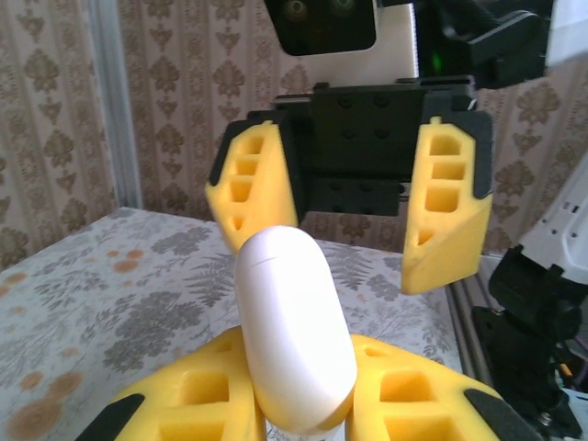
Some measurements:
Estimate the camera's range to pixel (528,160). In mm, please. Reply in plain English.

Somewhere near 642 mm.

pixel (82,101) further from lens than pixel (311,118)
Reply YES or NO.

YES

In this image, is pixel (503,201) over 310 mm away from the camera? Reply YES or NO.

YES

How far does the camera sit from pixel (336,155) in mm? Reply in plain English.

About 182 mm.

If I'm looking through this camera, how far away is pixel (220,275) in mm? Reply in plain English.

Pixel (220,275) sits about 602 mm away.

